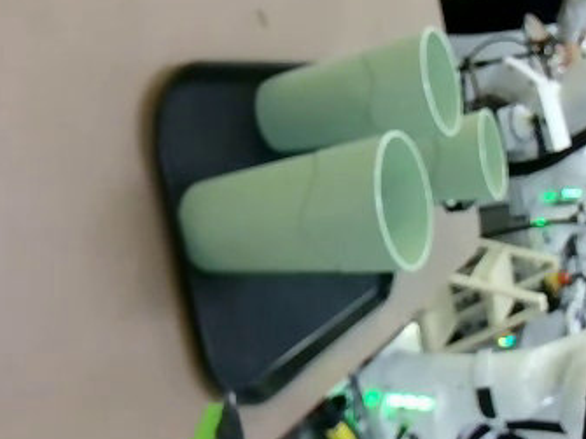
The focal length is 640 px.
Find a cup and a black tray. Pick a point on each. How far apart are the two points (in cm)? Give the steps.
Cup: pixel (340, 209), depth ≈ 36.5 cm
Black tray: pixel (263, 324), depth ≈ 50.4 cm
Gap across the image ≈ 12.4 cm
Depth gap = 50.4 - 36.5 = 13.9 cm
Total distance = √(gap across the image² + depth gap²) = √(12.4² + 13.9²) = 18.6 cm
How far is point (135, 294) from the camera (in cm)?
38.9
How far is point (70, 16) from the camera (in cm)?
36.7
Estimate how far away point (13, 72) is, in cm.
32.3
